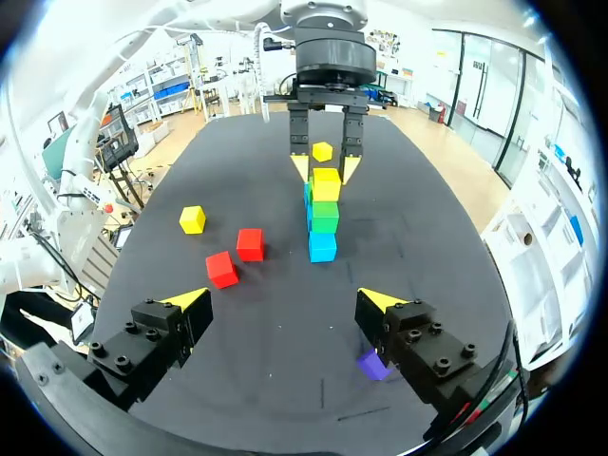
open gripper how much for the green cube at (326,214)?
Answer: The green cube at (326,214) has a width of 3.0 cm.
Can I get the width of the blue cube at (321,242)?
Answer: The blue cube at (321,242) is approximately 3.3 cm in width.
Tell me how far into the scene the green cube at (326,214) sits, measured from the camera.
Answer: The estimated depth of the green cube at (326,214) from the camera is 22.9 cm.
